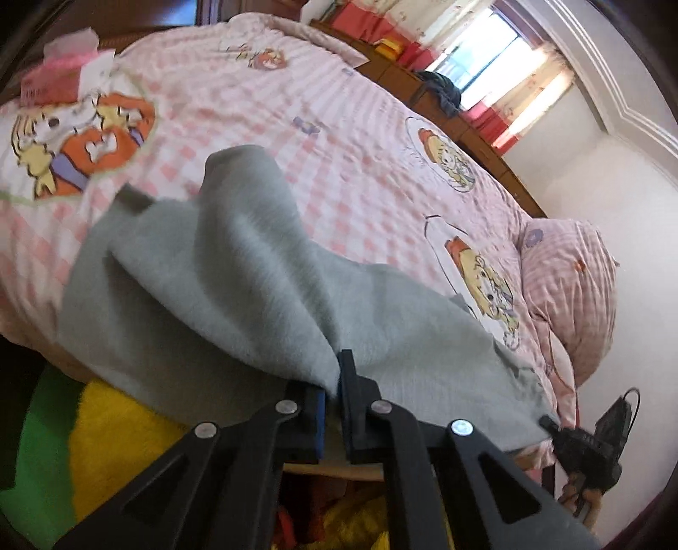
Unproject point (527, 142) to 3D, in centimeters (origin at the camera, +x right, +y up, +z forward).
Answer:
(220.9, 162.8, 189.8)

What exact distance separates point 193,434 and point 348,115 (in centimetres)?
69.9

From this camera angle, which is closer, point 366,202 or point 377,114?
point 366,202

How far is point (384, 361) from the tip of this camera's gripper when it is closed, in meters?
0.060

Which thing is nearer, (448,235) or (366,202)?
(366,202)

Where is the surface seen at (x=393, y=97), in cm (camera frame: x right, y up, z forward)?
(25.0, 74.2, 78.2)

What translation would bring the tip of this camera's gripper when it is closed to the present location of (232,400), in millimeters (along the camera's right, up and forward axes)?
(-56, -31, 5)

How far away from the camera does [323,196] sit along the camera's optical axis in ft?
0.962

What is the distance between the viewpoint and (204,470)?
0.049 metres

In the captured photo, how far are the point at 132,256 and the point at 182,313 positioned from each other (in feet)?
0.155

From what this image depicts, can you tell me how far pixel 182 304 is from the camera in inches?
4.42

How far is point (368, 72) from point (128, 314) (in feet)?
7.806

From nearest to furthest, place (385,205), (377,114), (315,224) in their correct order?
(315,224) → (385,205) → (377,114)

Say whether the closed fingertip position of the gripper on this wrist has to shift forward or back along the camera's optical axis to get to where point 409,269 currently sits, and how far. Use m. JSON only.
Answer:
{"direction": "forward", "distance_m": 0.181}

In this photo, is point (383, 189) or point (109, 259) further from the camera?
point (383, 189)

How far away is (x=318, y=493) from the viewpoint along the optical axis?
0.292 m

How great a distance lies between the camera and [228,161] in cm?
14.2

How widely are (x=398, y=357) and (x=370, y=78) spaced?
233.6cm

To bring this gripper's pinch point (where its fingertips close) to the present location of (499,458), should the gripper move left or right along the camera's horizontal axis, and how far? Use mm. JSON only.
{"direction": "right", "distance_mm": 46}

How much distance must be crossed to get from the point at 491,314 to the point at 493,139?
2610 millimetres

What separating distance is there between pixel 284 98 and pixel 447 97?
2069 mm

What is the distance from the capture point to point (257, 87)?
15.21 inches

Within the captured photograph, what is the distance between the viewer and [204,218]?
0.423 feet

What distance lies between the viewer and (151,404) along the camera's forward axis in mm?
123

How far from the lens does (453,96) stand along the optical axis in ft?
5.304

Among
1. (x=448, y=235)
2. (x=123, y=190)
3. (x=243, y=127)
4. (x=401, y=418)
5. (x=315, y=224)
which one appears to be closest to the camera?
(x=401, y=418)

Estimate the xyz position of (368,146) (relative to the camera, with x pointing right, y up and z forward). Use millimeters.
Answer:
(87, 309, 498)
